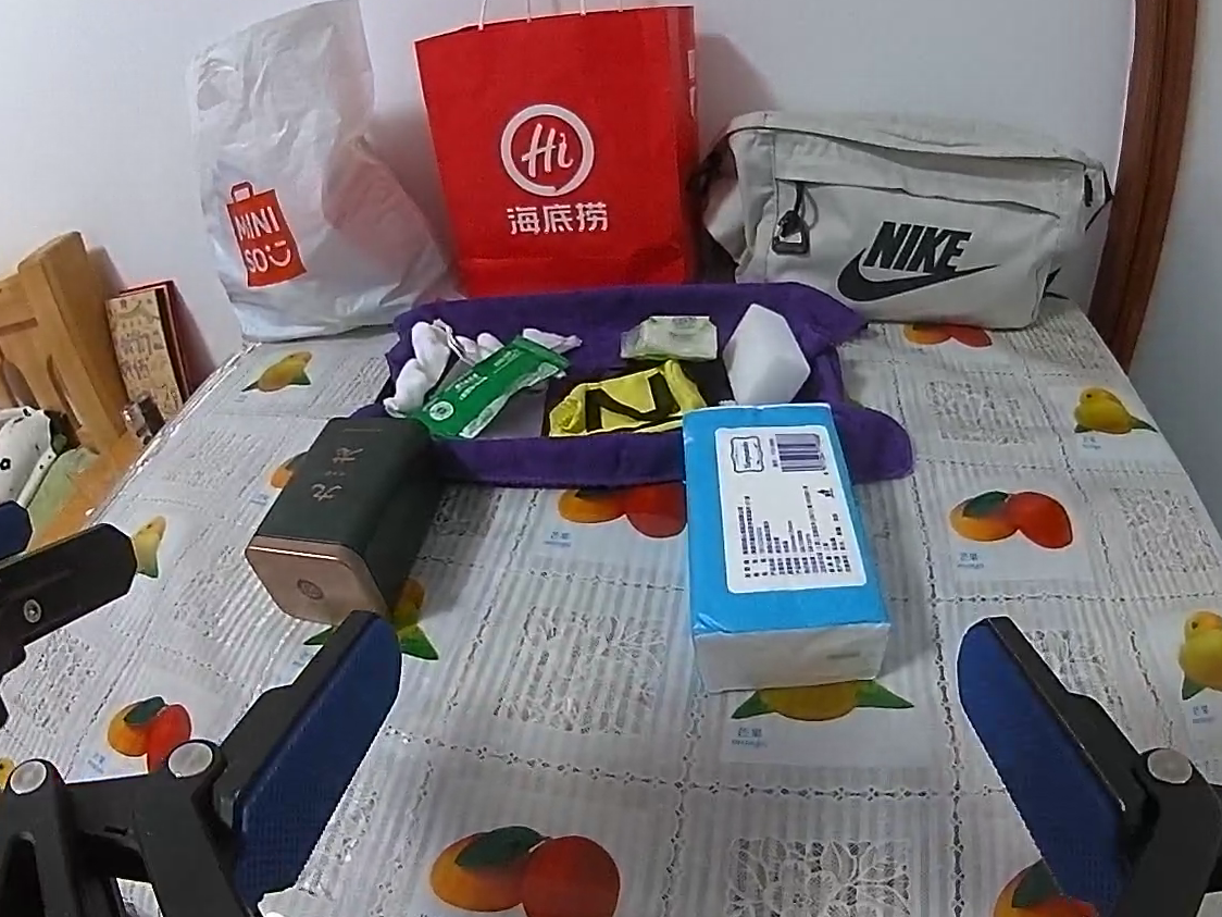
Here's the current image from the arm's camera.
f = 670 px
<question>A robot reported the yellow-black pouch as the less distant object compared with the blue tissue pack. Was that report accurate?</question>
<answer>no</answer>
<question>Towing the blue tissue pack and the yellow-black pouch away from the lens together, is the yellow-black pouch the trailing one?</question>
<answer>no</answer>
